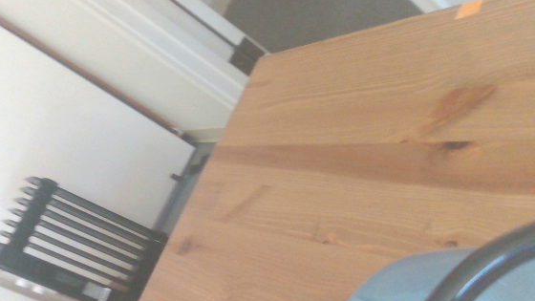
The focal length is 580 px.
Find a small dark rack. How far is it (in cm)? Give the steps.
Position in the image: (124, 257)
Opposite edges: (54, 290), (95, 204)
Span in the image = √((95 - 54)² + (290 - 204)²) = 95 px
True span ≈ 31.3 cm
Depth = focal length × true span / span in the image = 580 × 31.3 / 95 = 191.1 cm
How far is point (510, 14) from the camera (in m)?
0.436
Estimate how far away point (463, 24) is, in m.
0.471
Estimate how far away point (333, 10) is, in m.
2.212
